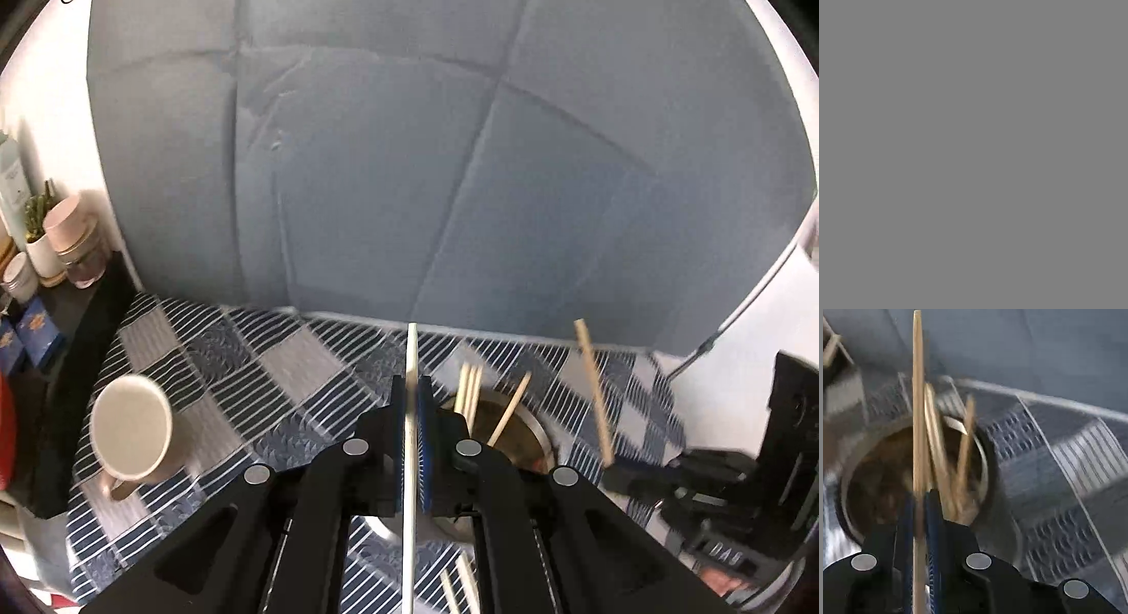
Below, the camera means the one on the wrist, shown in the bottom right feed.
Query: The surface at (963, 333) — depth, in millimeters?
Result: The camera is 370 mm from the surface at (963, 333).
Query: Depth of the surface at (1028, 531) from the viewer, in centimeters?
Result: Roughly 32.6 cm.
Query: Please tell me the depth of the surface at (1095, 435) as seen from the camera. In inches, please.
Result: Roughly 14.3 in.
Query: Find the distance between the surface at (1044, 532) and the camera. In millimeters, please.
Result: 320 mm or so.
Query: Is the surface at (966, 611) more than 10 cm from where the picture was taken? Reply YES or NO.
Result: NO
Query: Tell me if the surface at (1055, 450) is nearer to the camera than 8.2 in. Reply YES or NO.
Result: NO
